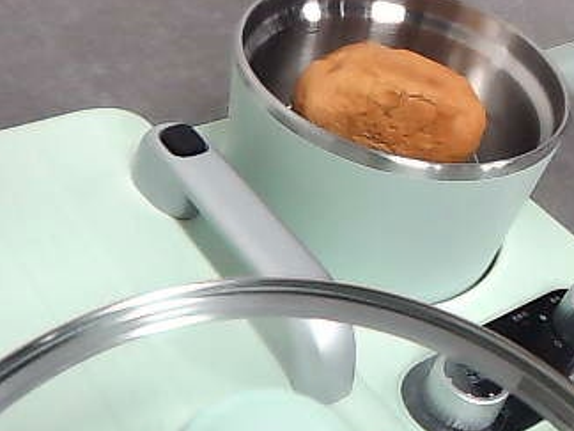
Operator: What's the distance between the spot at (466, 171) and the spot at (566, 105) (millimeters)? Just the number.
Robot: 74
Operator: From where this photo was taken, how far away is the spot at (521, 279) (millimeters)? Just the number.
Robot: 411
Operator: Point to an orange-brown potato.
Robot: (388, 101)
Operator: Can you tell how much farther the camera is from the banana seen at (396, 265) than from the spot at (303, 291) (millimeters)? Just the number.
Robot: not found
